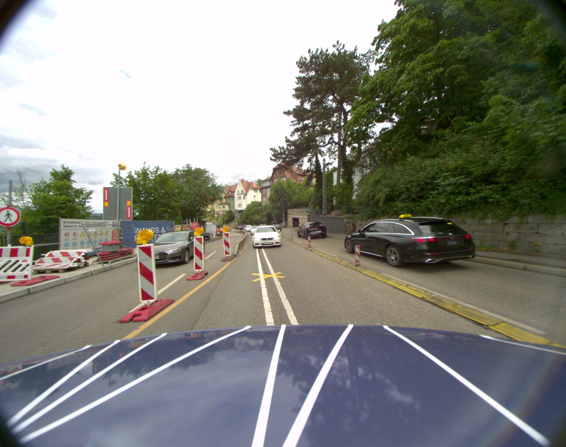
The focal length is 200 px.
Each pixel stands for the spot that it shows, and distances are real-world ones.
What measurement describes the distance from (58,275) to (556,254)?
15.3 metres

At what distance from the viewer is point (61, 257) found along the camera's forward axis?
738 cm

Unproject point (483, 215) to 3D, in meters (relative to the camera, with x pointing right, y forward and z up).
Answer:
(7.26, 7.23, 0.38)

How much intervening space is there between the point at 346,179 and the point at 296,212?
17809 millimetres

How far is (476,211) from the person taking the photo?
7449 millimetres

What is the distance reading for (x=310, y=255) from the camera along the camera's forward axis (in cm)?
999

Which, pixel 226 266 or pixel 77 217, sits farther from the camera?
pixel 77 217

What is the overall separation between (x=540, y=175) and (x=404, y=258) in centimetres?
459

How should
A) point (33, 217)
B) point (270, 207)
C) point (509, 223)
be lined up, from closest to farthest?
point (509, 223) → point (33, 217) → point (270, 207)

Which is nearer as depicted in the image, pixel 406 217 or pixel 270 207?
pixel 406 217

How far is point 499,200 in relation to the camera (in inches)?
258

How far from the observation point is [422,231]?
5.27 meters

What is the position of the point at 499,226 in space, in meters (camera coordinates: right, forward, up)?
(7.32, 6.77, -0.02)

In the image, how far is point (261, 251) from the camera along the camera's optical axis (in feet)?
40.5

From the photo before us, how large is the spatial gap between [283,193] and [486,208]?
1743 inches

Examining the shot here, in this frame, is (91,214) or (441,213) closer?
(441,213)

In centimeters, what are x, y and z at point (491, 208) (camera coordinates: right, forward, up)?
(733, 703, 59)

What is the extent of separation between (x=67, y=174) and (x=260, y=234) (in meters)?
11.7

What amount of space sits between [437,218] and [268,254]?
832 cm

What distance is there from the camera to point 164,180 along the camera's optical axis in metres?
20.9

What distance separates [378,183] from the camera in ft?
39.9

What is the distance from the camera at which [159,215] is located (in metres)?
21.2

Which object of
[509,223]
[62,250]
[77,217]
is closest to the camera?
[509,223]
